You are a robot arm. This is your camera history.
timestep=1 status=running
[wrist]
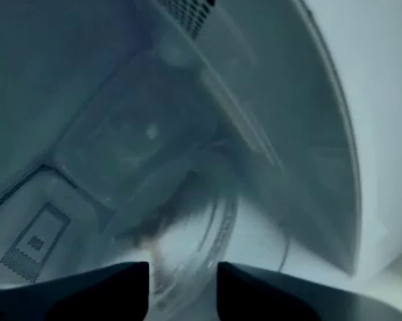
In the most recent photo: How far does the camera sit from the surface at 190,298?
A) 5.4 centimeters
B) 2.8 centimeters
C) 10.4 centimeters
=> C) 10.4 centimeters
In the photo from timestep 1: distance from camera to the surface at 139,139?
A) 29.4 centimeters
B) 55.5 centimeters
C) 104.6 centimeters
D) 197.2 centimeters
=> A) 29.4 centimeters
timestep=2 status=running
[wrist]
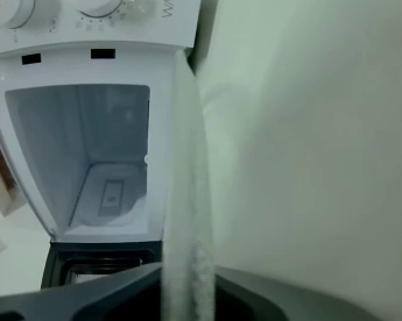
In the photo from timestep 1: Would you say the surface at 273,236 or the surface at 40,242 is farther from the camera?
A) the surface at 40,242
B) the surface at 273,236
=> A) the surface at 40,242
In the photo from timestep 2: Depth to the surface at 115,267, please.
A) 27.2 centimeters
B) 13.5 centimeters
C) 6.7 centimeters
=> A) 27.2 centimeters
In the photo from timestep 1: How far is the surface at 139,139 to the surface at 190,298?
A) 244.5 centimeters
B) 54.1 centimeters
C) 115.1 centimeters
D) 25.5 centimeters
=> D) 25.5 centimeters
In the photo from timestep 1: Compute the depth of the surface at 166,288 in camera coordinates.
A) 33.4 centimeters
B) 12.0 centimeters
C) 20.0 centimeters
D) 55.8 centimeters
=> B) 12.0 centimeters
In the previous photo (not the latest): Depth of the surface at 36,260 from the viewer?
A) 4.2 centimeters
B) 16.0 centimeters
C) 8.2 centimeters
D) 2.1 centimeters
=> B) 16.0 centimeters
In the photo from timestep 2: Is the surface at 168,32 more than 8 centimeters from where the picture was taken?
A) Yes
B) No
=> A) Yes
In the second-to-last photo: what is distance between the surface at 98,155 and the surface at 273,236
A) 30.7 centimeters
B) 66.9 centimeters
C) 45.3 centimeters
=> A) 30.7 centimeters
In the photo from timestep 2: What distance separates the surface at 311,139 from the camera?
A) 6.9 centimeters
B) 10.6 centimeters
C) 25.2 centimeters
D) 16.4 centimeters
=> A) 6.9 centimeters
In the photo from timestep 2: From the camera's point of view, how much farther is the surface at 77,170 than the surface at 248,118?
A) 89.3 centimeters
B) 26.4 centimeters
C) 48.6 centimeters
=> B) 26.4 centimeters
